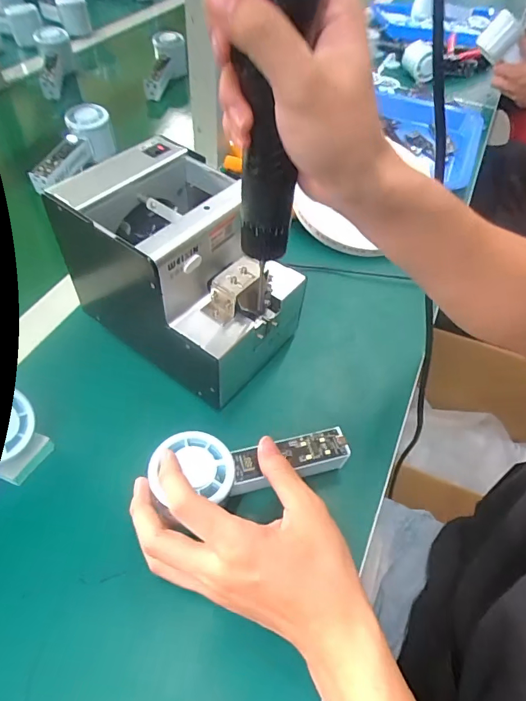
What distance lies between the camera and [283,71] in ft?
0.67

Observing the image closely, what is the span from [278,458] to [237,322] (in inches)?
4.50

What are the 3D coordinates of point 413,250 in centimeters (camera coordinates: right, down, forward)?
(10.2, -6.7, 30.0)

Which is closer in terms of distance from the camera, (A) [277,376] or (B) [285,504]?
(B) [285,504]

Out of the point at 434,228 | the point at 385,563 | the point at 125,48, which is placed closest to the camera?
the point at 434,228

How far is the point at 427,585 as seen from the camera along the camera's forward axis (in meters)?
0.44

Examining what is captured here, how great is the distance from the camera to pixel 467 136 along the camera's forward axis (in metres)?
0.72

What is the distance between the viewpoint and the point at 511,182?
93.3 cm

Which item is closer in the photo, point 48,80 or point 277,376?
point 277,376

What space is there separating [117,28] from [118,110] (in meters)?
0.23

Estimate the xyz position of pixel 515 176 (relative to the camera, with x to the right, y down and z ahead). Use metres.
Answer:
(0.532, -0.367, 0.933)

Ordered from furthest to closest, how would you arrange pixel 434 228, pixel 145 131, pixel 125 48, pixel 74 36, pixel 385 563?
pixel 145 131 > pixel 125 48 > pixel 74 36 > pixel 385 563 > pixel 434 228

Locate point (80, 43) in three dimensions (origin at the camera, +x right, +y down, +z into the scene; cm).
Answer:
(-37.0, -62.3, 89.9)

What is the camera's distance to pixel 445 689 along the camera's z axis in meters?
0.37

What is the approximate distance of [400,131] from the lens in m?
0.73

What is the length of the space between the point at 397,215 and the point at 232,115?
113 mm

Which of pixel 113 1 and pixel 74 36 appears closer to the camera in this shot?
pixel 74 36

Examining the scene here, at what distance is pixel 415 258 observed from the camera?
30.5cm

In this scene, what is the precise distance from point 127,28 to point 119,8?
0.16 metres

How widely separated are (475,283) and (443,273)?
2.2cm

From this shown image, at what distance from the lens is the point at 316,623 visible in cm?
25.5

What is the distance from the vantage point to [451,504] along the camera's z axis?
2.462 ft

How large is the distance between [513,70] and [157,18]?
86.9 cm
